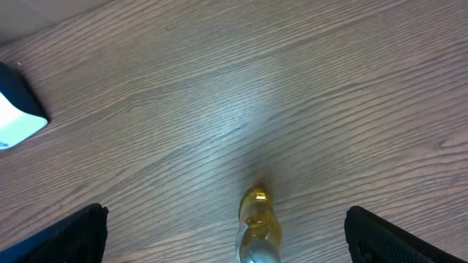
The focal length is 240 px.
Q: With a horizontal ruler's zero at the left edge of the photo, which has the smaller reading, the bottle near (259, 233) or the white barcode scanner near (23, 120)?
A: the white barcode scanner
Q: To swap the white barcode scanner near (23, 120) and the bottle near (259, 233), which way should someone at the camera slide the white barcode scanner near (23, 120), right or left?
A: right
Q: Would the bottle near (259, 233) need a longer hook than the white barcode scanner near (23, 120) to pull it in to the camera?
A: no
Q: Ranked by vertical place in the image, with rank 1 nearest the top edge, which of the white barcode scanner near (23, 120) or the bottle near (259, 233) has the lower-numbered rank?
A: the white barcode scanner
